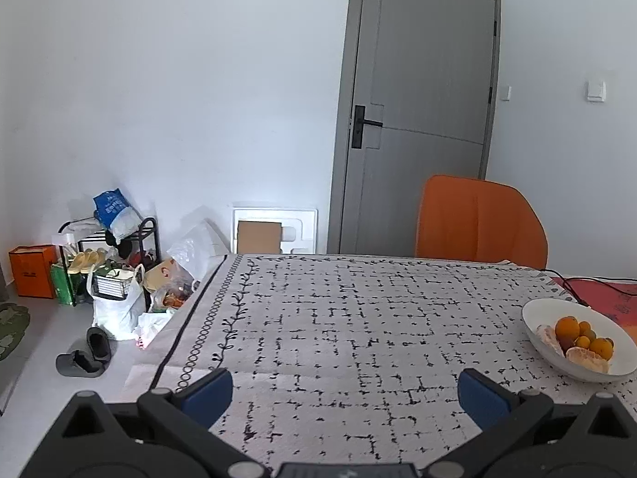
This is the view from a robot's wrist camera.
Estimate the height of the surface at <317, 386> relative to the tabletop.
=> around 0 mm
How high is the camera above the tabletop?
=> around 242 mm
